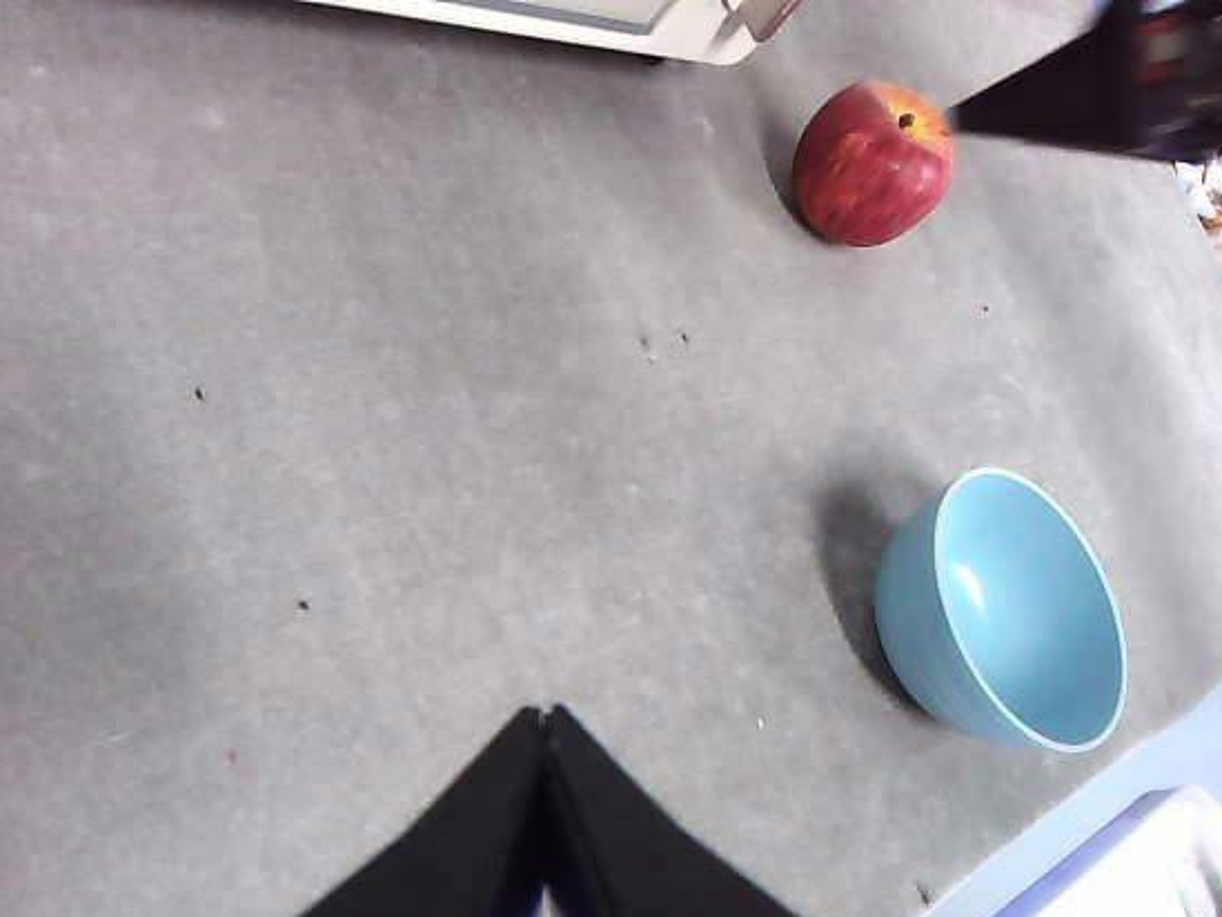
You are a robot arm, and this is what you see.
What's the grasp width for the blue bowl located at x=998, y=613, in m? 0.116
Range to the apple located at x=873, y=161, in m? 0.481
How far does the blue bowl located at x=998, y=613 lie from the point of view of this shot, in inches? 18.9
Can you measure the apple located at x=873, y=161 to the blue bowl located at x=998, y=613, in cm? 22.2
